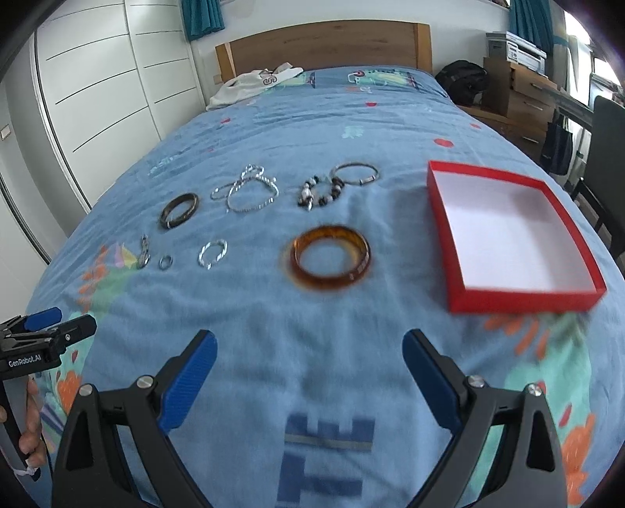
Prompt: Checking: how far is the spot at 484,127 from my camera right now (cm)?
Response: 53.7 centimetres.

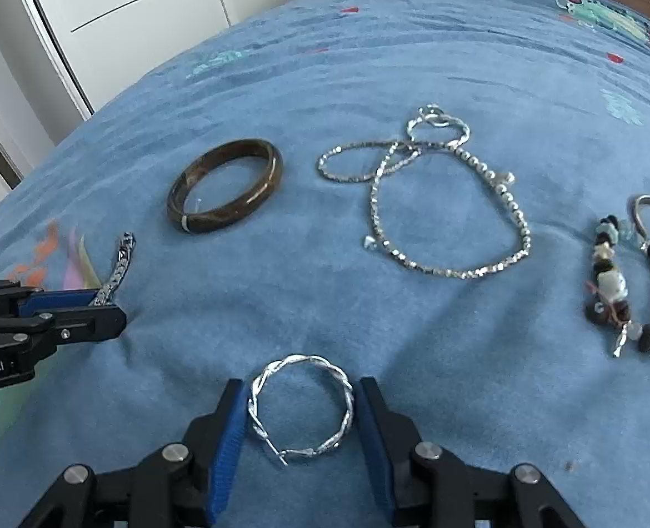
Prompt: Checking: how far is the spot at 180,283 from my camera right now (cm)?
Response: 15.8 centimetres.

